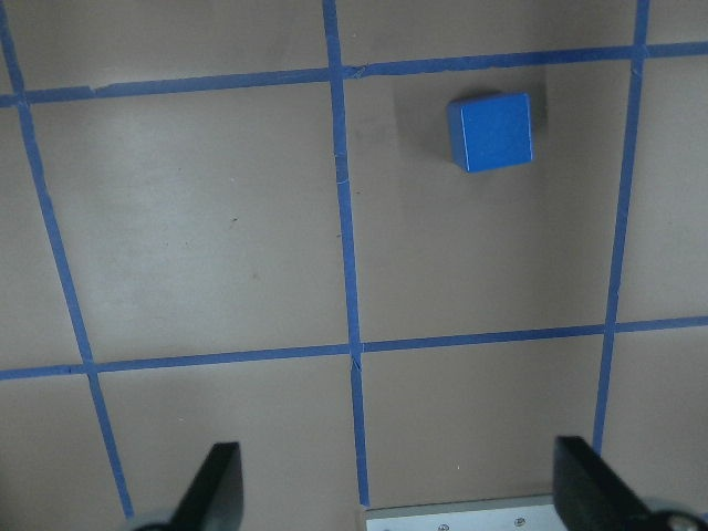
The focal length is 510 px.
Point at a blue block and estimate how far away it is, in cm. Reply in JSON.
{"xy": [490, 127], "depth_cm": 36.4}
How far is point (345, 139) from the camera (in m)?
0.412
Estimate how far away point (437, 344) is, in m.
0.474
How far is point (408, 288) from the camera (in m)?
0.455
